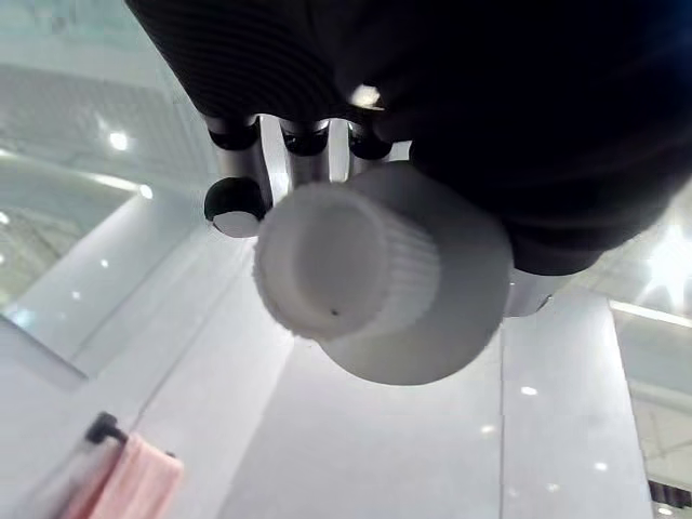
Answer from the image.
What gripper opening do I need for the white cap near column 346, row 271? 5.6 centimetres
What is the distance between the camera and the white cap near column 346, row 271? 6.4 centimetres
